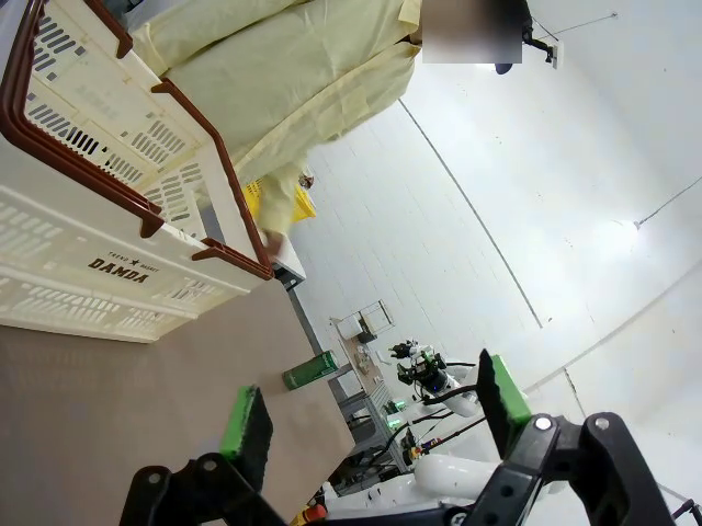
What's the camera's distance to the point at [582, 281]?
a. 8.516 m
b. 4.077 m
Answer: b. 4.077 m
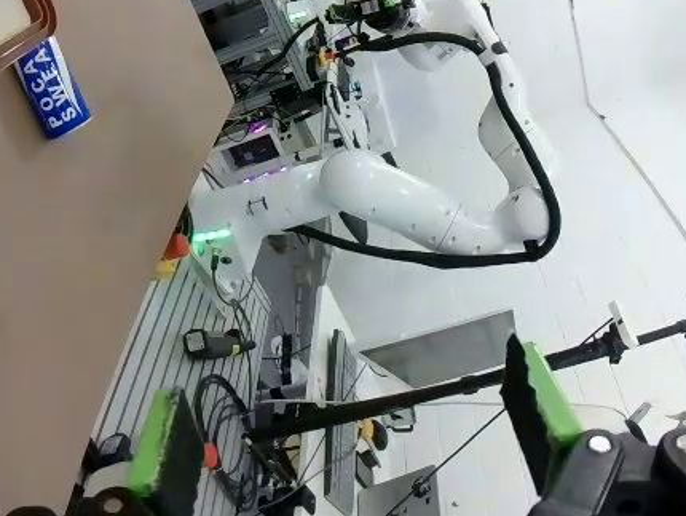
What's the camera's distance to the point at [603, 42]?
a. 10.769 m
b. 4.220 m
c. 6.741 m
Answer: b. 4.220 m
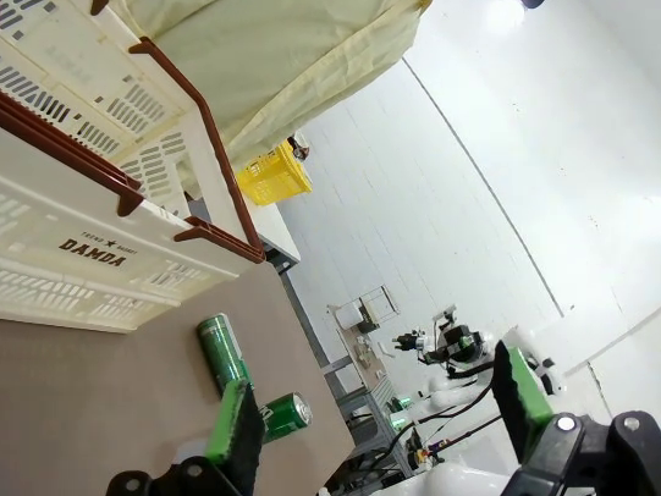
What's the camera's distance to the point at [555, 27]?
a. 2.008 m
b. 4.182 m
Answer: b. 4.182 m
